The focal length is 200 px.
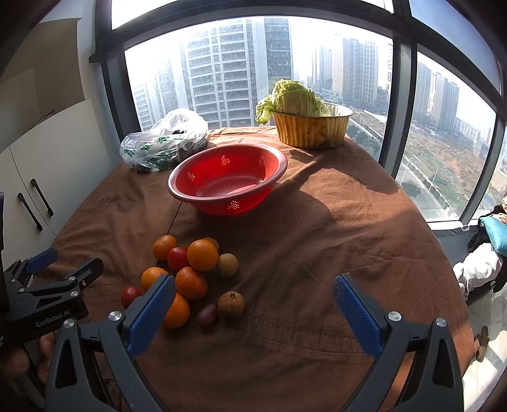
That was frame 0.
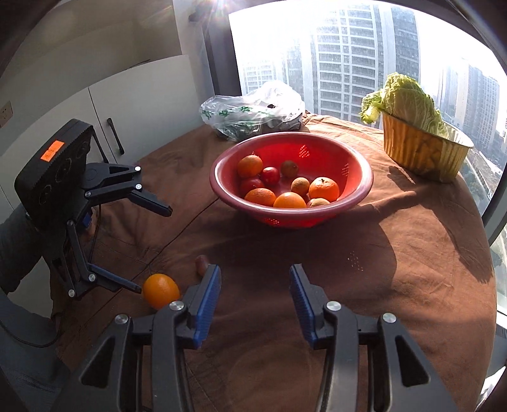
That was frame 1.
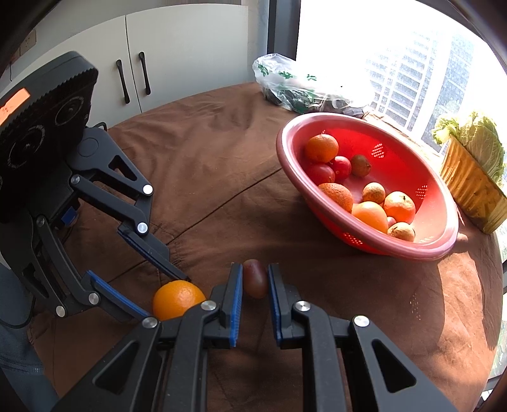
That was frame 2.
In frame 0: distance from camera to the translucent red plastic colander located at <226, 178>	37.9 centimeters.
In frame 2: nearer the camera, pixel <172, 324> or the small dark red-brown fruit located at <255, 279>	Pixel <172, 324>.
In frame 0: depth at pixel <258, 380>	13.3 centimeters.
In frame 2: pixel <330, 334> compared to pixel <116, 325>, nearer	Pixel <330, 334>.
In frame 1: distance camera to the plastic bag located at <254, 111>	37.4 centimeters.
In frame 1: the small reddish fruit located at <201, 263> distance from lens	18.4 centimeters.
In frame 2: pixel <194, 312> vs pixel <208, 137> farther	Pixel <208, 137>.
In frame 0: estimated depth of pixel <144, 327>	6.6 centimeters.
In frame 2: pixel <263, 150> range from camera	23.5 centimeters.
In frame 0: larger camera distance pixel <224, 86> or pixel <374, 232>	Pixel <224, 86>.
